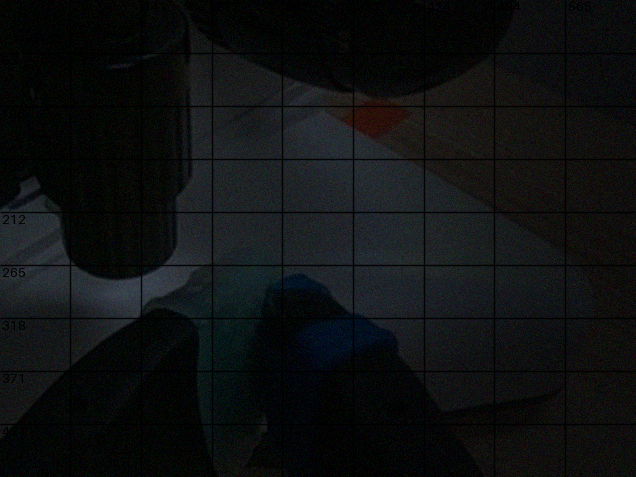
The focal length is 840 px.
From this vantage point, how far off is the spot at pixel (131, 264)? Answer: 6.2 inches
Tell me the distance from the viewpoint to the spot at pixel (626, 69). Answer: 46.8 inches
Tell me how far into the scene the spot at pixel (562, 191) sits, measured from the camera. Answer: 13.2 inches
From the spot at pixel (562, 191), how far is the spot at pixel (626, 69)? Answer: 37.1 inches
